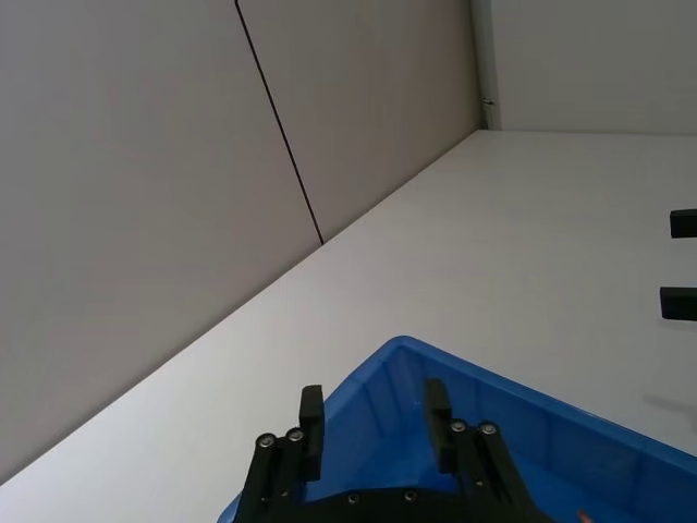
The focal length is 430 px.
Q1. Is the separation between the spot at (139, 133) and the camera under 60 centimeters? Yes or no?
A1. yes

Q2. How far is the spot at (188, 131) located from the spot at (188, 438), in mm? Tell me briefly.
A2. Between the spot at (188, 131) and the spot at (188, 438), the distance is 298 millimeters.

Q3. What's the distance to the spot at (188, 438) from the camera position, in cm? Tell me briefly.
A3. Looking through the camera, the spot at (188, 438) is about 37.2 centimeters away.

